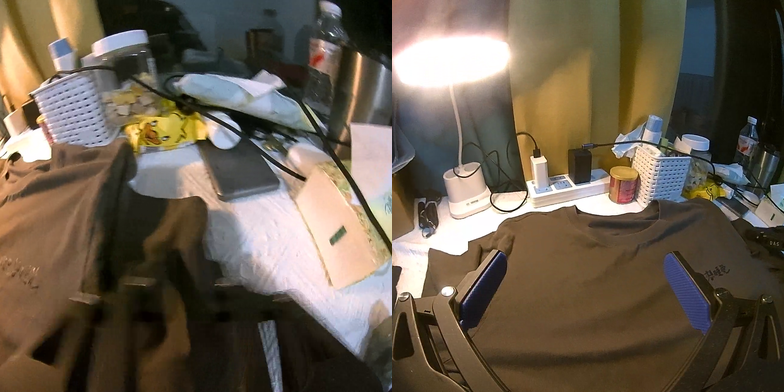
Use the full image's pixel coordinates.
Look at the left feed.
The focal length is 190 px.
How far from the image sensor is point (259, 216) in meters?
0.147

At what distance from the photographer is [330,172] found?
108 mm

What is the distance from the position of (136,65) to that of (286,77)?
421 mm

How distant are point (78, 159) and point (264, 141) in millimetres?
225

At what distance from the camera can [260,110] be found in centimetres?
16.7

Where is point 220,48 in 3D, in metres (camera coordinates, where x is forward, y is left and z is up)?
(0.377, -0.074, 0.390)

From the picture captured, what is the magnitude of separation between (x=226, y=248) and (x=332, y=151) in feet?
0.344

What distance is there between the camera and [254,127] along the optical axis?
0.208m

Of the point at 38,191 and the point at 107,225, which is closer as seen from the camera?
the point at 107,225

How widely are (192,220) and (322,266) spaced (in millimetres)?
110

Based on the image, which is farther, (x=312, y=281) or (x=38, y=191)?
(x=38, y=191)

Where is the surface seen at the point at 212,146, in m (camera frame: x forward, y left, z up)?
(0.199, -0.019, 0.054)

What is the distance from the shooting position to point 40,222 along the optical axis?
5.30 inches

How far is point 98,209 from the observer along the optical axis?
0.131 m

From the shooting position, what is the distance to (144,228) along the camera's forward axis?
13.6 cm

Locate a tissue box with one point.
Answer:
[345, 217]

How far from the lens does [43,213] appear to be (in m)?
0.141

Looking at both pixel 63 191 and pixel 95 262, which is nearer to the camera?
pixel 95 262
